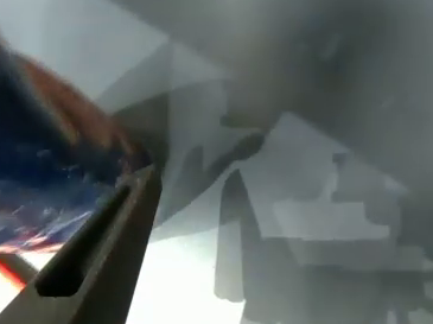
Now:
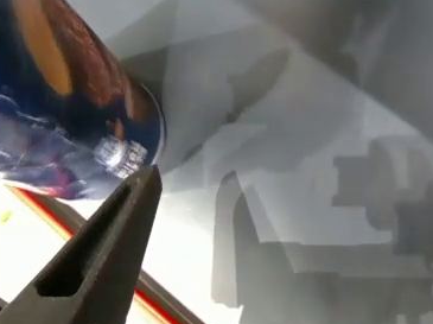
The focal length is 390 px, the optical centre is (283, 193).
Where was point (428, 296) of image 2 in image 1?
[420, 293]
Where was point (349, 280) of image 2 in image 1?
[347, 276]
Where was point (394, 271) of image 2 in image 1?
[390, 266]
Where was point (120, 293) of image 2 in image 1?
on the gripper
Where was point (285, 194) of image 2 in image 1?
[285, 194]
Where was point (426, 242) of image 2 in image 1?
[421, 238]
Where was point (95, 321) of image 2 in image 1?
on the gripper
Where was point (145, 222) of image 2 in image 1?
on the gripper
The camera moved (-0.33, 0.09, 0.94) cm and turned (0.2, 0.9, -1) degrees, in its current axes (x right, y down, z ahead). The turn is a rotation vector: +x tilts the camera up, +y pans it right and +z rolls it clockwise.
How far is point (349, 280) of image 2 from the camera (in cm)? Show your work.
In image 1: (347, 276)
Lens distortion: small
Without the rotation = (347, 276) rotated by (-0.2, -0.9, 1) degrees = (339, 278)
Disparity in x = 339 - 349 = -10 px
Pixels from centre = 339 - 283 = 56 px
Depth = (focal length * move right - pixels from centre * move ahead) / disparity = (390 * (-0.33) - 56 * 0.94) / (-10) = (-128.7 - 52.64) / (-10) = -181.34 / (-10) = 18.1 cm
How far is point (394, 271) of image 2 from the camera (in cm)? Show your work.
In image 1: (390, 266)
Lens distortion: small
Without the rotation = (390, 266) rotated by (-0.2, -0.9, 1) degrees = (382, 269)
Disparity in x = 382 - 394 = -12 px
Pixels from centre = 382 - 283 = 99 px
Depth = (focal length * move right - pixels from centre * move ahead) / disparity = (390 * (-0.33) - 99 * 0.94) / (-12) = (-128.7 - 93.06) / (-12) = -221.76 / (-12) = 18.5 cm
